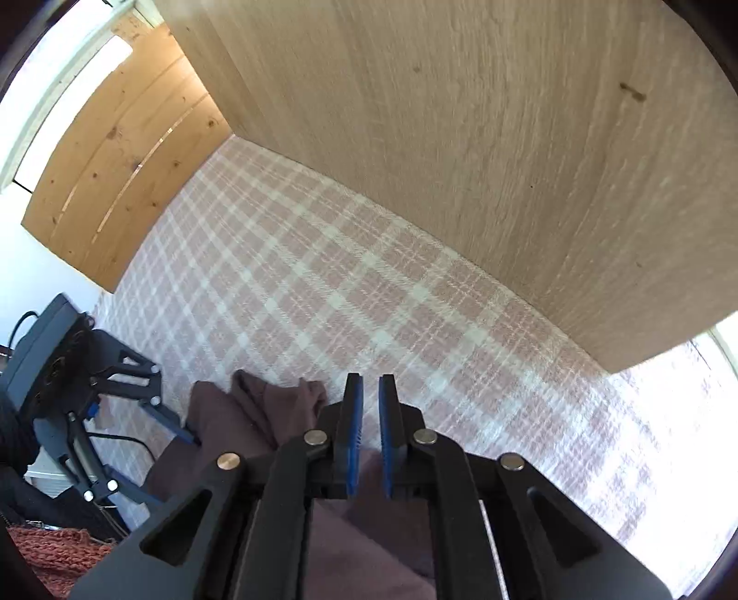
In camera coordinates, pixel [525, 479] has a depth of six centimetres.
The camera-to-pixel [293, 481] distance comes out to six centimetres.
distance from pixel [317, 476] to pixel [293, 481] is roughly one centimetre
